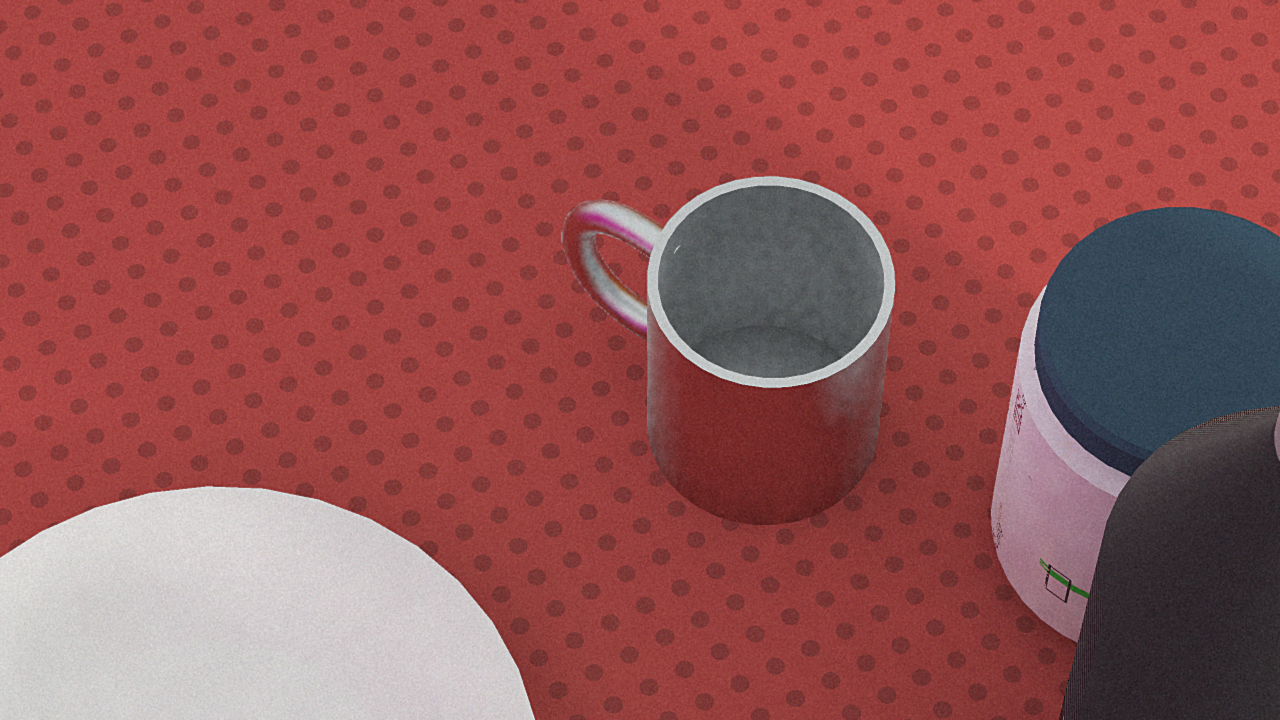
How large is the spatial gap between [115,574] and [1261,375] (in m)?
0.332

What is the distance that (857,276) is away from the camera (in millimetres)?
1033

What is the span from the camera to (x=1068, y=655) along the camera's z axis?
3.387 feet

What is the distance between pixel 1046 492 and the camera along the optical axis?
0.976 meters

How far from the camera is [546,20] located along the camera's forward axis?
1147mm

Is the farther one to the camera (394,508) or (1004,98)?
(1004,98)

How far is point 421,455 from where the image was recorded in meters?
1.066

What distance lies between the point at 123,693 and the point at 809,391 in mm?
216

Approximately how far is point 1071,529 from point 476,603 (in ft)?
0.560

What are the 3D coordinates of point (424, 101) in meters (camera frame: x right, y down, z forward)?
(-0.068, -0.082, 1.131)

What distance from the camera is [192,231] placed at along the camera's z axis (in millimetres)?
1106

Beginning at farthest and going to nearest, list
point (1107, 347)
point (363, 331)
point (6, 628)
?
1. point (363, 331)
2. point (6, 628)
3. point (1107, 347)

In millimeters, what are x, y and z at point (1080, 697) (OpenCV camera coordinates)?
(102, 78, 822)

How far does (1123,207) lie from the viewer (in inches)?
43.71

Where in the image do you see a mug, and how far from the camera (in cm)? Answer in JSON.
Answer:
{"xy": [755, 315], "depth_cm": 107.9}

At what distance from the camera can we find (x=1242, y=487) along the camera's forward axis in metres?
0.744

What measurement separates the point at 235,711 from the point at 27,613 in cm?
6.6

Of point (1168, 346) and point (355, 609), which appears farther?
point (355, 609)
